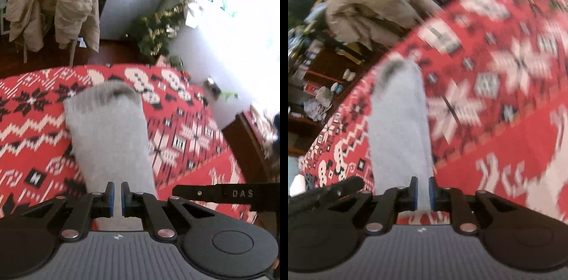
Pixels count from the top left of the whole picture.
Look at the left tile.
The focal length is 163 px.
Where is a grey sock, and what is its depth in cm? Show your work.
Location: (105, 135)
Opposite edges: (78, 165), (147, 150)
Apparent size = √((147 − 78)² + (165 − 150)²) = 71 px
Physical size ≈ 10.6 cm
Depth = focal length × physical size ÷ apparent size = 163 × 10.6 ÷ 71 = 24.3 cm
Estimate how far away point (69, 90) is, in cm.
30.4
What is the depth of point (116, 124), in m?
0.248
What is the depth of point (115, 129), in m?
0.244
